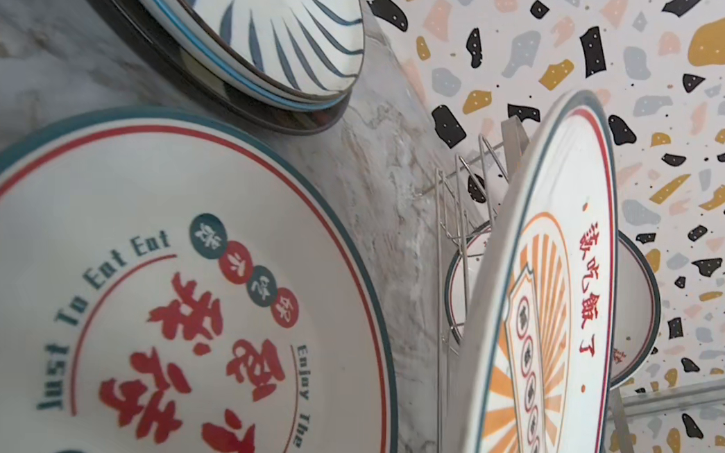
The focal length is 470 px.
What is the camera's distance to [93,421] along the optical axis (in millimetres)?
156

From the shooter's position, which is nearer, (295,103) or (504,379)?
(504,379)

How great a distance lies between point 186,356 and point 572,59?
0.514m

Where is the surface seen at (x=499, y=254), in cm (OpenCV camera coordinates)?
(2.3, 0.5, 7.5)

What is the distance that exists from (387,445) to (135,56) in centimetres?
21.3

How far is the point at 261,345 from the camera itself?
21.8cm

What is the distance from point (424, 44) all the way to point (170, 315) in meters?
0.459

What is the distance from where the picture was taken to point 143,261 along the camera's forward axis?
0.182m

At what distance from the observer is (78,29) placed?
216 millimetres

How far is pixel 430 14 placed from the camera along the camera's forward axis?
0.532 meters

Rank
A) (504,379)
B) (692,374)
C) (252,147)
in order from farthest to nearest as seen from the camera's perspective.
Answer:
(692,374) → (252,147) → (504,379)

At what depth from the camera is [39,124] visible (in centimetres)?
19.2

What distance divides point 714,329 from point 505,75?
0.576 m

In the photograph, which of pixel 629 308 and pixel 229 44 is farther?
pixel 629 308

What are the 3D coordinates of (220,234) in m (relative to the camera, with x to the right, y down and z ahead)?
(-0.059, 0.004, 0.215)

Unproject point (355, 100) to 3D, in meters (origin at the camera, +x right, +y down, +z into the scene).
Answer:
(-0.002, -0.100, 0.409)

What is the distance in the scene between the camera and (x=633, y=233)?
64.4 cm

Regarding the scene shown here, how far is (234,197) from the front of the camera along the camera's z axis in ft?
0.725

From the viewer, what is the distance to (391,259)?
0.379 metres

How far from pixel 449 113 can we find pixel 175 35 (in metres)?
0.429

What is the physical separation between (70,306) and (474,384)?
0.138m

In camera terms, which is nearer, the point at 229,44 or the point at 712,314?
the point at 229,44

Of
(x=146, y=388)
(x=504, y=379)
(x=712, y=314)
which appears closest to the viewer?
(x=504, y=379)
